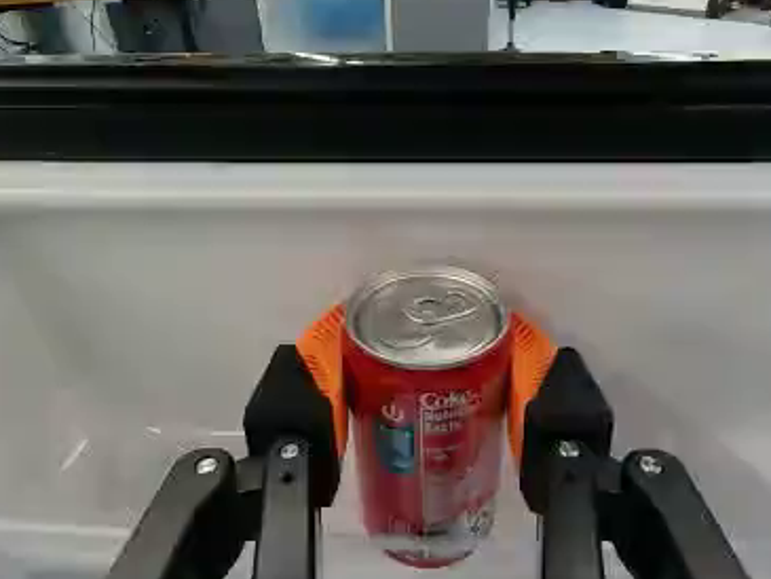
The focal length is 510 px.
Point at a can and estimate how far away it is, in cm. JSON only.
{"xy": [425, 330], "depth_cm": 15.9}
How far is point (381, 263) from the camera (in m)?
0.187
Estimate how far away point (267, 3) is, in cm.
313.0
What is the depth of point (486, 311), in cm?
16.5
